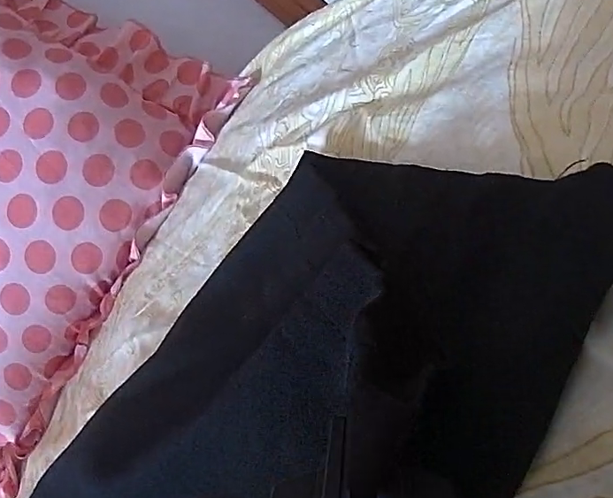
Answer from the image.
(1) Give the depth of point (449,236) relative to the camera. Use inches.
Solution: 5.5 in
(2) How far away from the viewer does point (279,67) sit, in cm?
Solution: 41.1 cm
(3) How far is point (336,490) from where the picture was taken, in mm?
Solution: 87 mm
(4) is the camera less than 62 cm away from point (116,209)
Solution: yes
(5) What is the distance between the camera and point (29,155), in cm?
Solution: 42.2 cm
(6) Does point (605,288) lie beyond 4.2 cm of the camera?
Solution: yes
